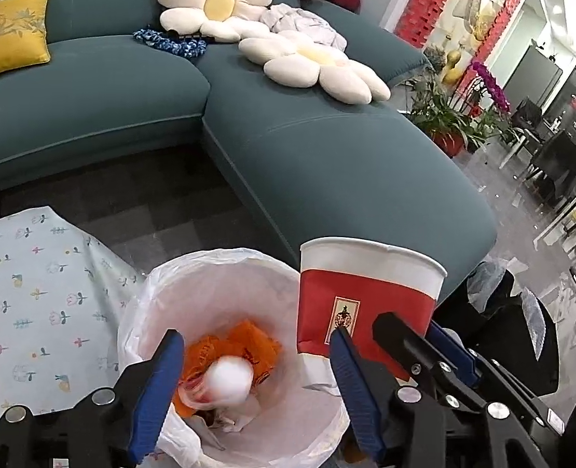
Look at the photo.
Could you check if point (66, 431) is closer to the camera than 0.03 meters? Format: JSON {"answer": false}
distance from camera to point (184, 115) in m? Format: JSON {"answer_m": 0.790}
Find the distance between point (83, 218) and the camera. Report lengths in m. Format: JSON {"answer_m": 0.836}
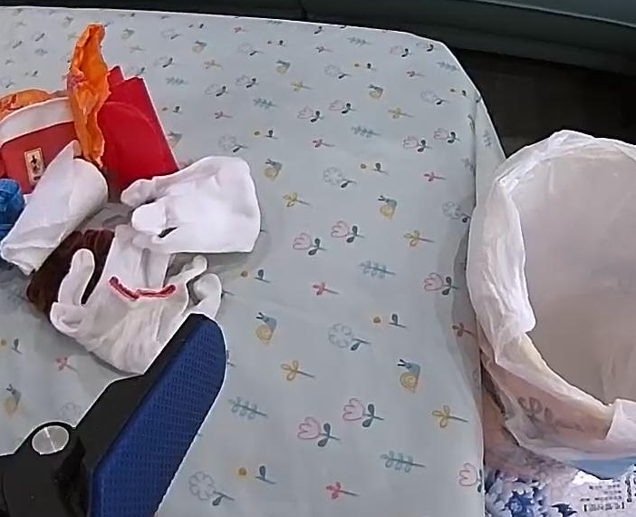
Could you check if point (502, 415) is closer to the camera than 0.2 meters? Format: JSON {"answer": false}
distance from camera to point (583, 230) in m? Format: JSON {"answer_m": 0.481}
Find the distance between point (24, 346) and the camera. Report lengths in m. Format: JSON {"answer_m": 0.362}
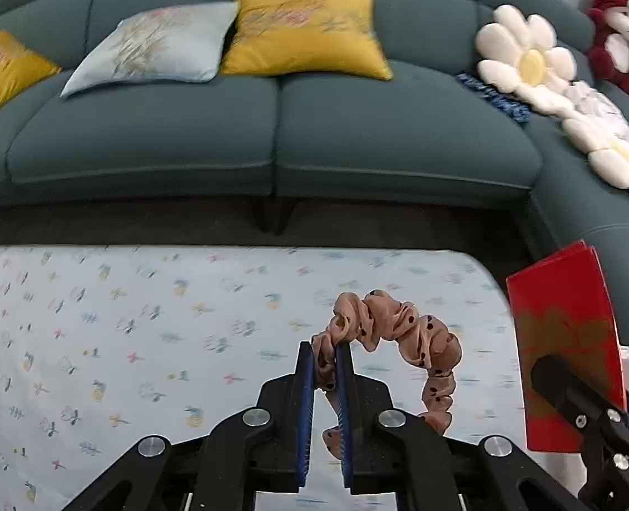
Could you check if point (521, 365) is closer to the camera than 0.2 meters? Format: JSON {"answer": true}
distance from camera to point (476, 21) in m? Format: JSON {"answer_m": 0.970}
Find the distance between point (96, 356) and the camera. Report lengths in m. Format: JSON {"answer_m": 0.275}
